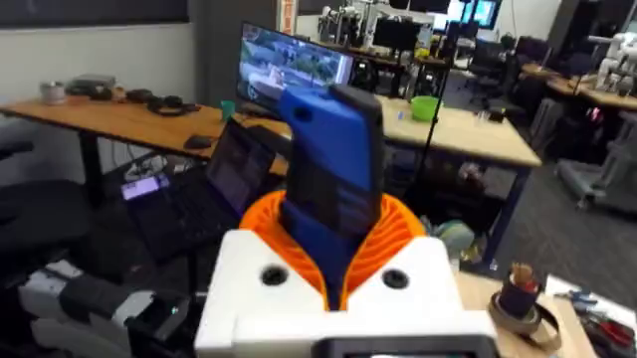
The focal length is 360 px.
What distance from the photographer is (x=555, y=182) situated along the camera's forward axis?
375.9 centimetres

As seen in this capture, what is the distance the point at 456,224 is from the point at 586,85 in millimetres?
4754

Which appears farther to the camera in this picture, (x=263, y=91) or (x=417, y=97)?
(x=417, y=97)

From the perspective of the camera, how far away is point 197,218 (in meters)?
1.024

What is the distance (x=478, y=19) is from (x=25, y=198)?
6901 mm

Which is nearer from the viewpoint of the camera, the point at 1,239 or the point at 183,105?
the point at 1,239

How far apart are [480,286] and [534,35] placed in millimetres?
6958

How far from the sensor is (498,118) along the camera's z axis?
107.52 inches

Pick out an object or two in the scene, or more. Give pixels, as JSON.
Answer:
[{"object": "blue screwdriver", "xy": [332, 163]}]

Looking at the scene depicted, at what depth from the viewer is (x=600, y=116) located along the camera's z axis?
13.288 ft

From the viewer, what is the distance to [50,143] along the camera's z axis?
2258mm

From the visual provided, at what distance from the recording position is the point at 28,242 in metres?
1.388

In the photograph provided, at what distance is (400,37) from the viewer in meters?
5.152

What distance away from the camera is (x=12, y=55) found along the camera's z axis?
6.386 ft

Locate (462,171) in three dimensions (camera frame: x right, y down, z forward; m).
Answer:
(1.061, -0.018, 2.774)

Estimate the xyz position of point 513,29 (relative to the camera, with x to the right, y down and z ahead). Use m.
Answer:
(3.361, -2.562, 6.427)

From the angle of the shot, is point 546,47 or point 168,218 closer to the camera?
point 168,218

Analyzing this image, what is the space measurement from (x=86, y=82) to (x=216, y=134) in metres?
1.019
